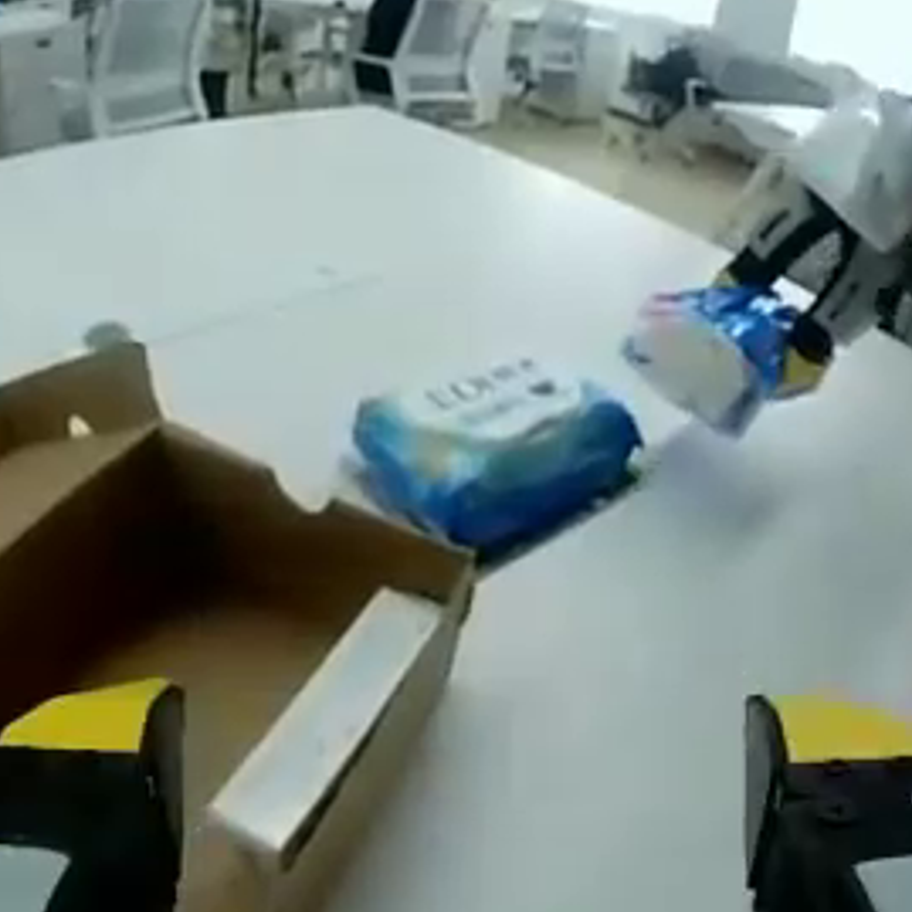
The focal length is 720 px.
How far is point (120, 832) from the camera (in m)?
0.063
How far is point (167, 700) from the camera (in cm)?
10.2
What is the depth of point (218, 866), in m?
0.219
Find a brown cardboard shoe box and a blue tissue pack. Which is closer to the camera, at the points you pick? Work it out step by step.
Brown cardboard shoe box: pixel (59, 540), depth ≈ 25.4 cm
Blue tissue pack: pixel (496, 456), depth ≈ 35.6 cm
Compare the depths: 25.4 < 35.6
Closer to the camera: brown cardboard shoe box
